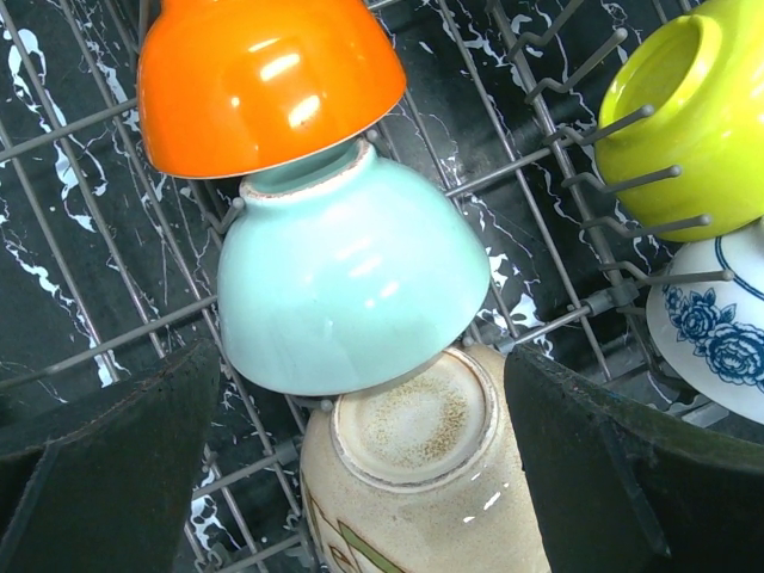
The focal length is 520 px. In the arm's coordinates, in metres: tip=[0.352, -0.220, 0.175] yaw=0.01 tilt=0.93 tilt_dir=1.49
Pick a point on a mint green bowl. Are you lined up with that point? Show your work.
Mint green bowl: pixel (353, 265)
Going straight down, the gripper lands at: (350, 346)
Offset right in the image ≈ 0.001 m
Offset up in the image ≈ 0.028 m
Image right, in the arm's axes = (cos(yaw), sin(yaw)) = (cos(0.01), sin(0.01)) = (1.000, 0.010)
Image up, in the arm's axes = (-sin(yaw), cos(yaw)) = (-0.010, 1.000)
Move = offset right × image right + offset up × image up = 0.001 × (1.000, 0.010) + 0.028 × (-0.010, 1.000) = (0.001, 0.028) m
Target = tip + move = (0.352, -0.220) + (0.001, 0.028) = (0.353, -0.192) m
Distance to move = √(0.001² + 0.028²) = 0.028 m
Lined up (within 0.02 m)? 0.028 ≥ 0.02, so no
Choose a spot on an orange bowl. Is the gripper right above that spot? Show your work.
Orange bowl: pixel (273, 76)
Going straight down, the gripper lands at: (350, 346)
Offset right in the image ≈ -0.026 m
Offset up in the image ≈ 0.094 m
Image right, in the arm's axes = (cos(yaw), sin(yaw)) = (cos(0.01), sin(0.01)) = (1.000, 0.010)
Image up, in the arm's axes = (-sin(yaw), cos(yaw)) = (-0.010, 1.000)
Move = offset right × image right + offset up × image up = -0.026 × (1.000, 0.010) + 0.094 × (-0.010, 1.000) = (-0.027, 0.094) m
Target = tip + move = (0.352, -0.220) + (-0.027, 0.094) = (0.325, -0.126) m
Distance to move = √((-0.027)² + 0.094²) = 0.098 m
Lined up (within 0.02 m)? 0.098 ≥ 0.02, so no
